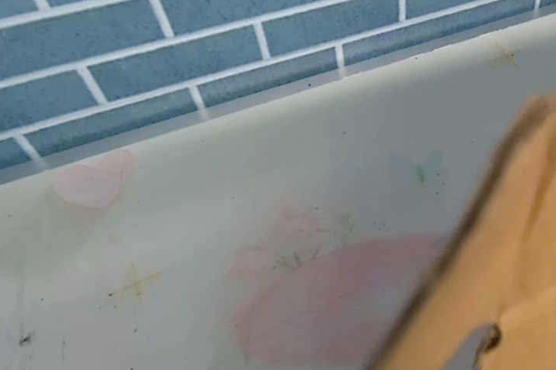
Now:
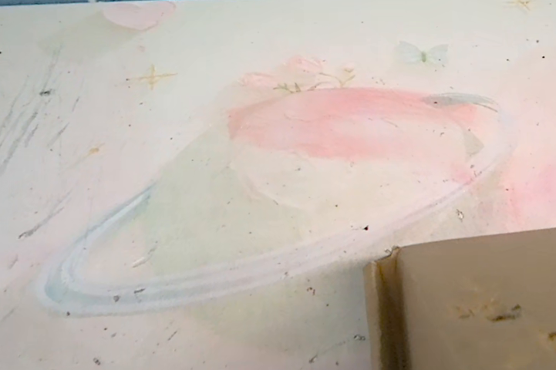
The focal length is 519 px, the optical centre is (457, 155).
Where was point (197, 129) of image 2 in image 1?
[204, 355]
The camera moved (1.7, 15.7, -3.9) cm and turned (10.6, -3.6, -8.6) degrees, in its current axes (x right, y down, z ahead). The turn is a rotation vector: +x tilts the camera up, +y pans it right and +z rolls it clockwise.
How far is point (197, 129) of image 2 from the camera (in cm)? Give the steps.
In image 1: (204, 355)
Lens distortion: small, but non-square pixels can throw off triangulation
Estimated depth ≈ 32.8 cm
